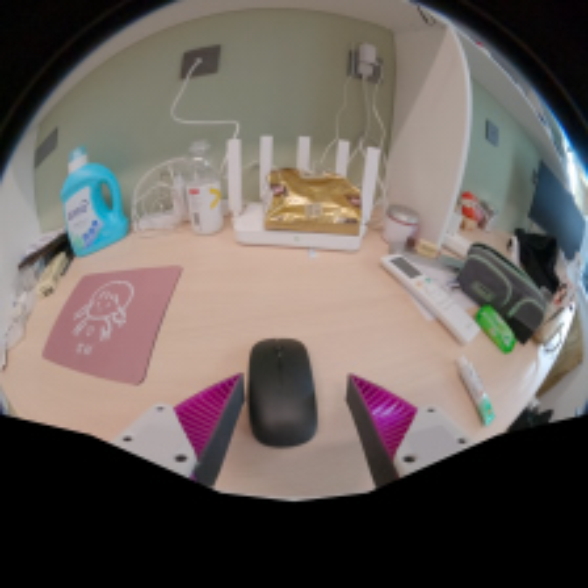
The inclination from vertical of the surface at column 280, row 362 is 85 degrees.
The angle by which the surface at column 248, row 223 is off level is 3 degrees.
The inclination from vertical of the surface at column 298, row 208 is 41 degrees.
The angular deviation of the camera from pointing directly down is 48 degrees.
